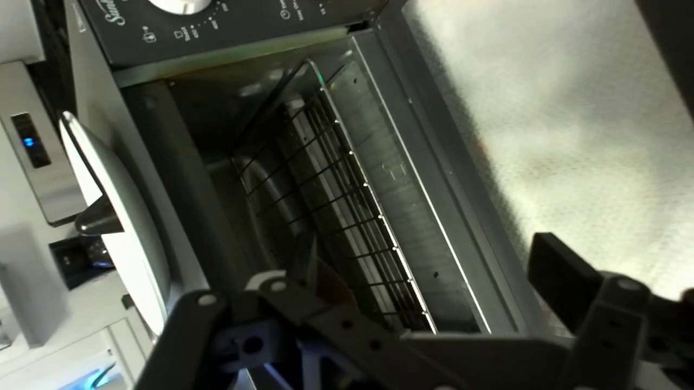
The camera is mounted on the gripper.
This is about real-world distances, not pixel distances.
how far apart the spot at x=46, y=293 and the spot at x=96, y=48
~1878mm

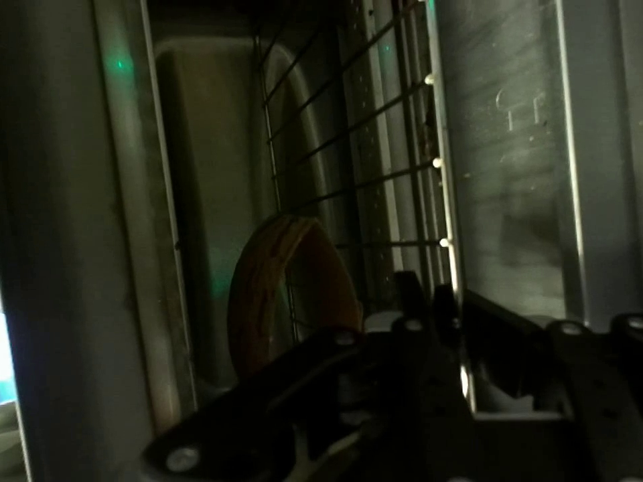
how far apart the spot at x=258, y=175 and the spot at x=1, y=71
~253mm

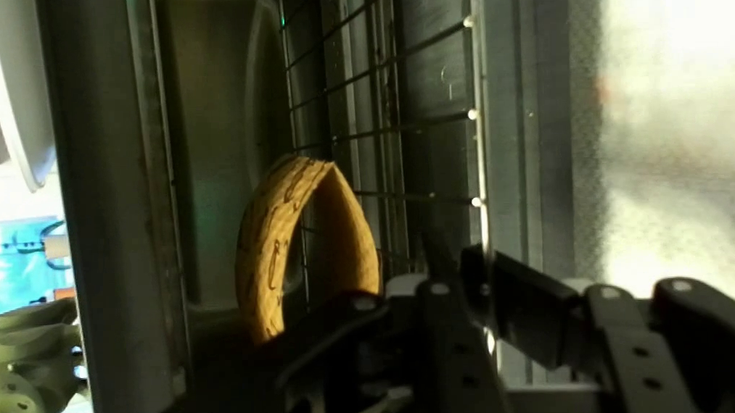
how far apart the spot at x=411, y=159 and the spot at x=34, y=151
~195mm

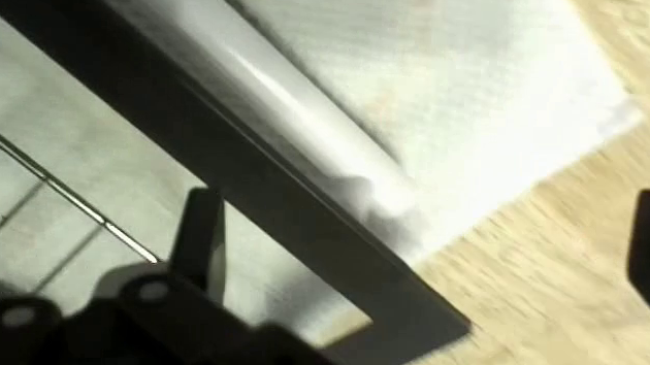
how far apart the spot at x=348, y=119 and the spot at x=129, y=58
~87mm

